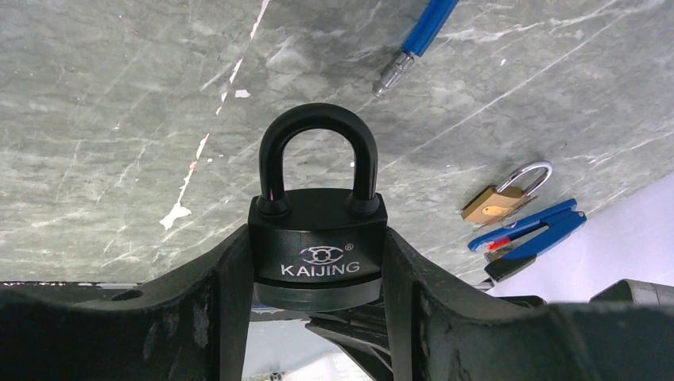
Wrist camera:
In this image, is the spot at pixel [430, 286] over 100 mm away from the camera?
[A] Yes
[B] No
B
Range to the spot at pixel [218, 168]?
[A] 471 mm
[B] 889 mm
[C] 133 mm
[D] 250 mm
D
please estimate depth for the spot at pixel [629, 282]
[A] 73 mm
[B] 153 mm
B
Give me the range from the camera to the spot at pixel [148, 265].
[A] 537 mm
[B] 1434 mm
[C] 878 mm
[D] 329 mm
D
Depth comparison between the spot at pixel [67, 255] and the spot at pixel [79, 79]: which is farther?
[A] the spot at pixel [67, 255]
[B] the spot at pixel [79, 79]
A
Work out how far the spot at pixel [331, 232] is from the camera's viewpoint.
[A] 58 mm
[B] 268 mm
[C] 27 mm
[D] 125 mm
D
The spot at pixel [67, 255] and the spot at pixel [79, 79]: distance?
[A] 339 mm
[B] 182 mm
B
